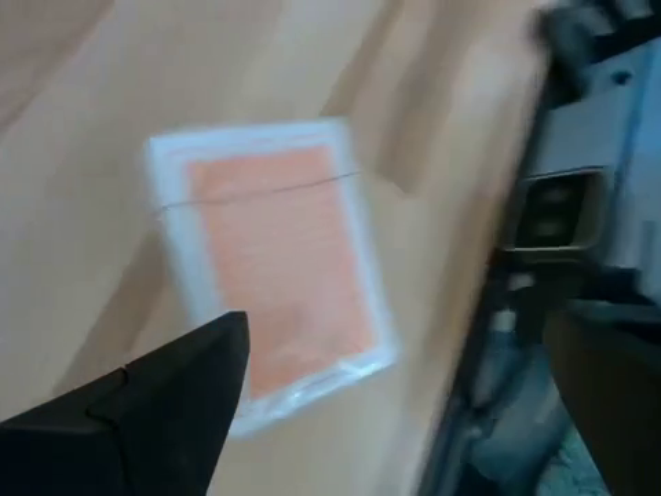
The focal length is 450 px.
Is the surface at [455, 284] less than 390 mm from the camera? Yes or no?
Yes
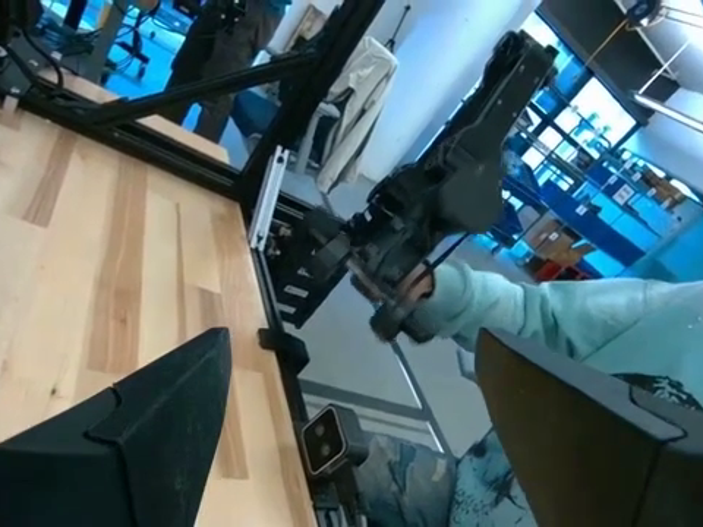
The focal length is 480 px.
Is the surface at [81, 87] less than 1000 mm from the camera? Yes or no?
Yes
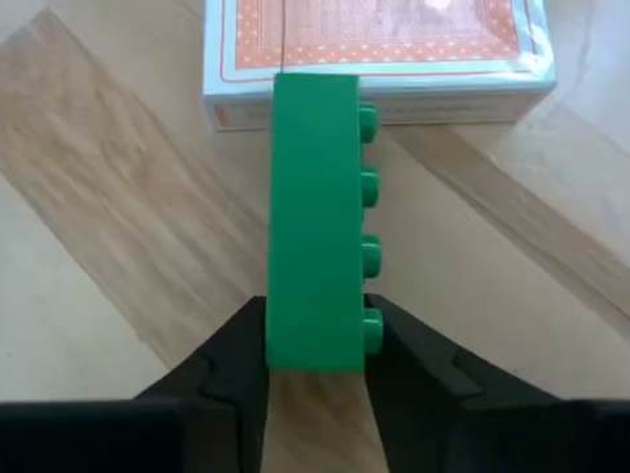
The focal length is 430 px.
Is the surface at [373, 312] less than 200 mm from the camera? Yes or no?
Yes
